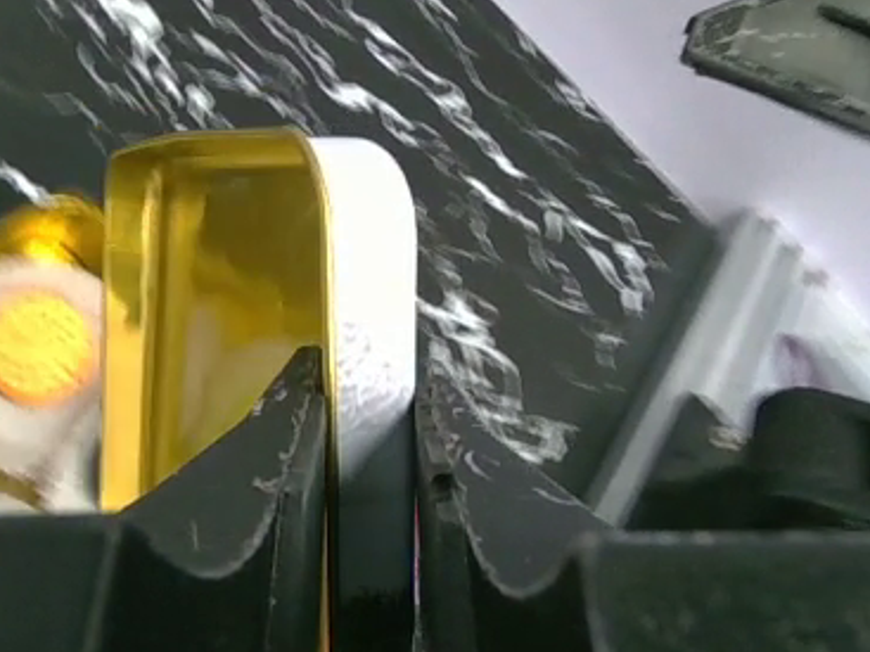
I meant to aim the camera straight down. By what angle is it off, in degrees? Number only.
40
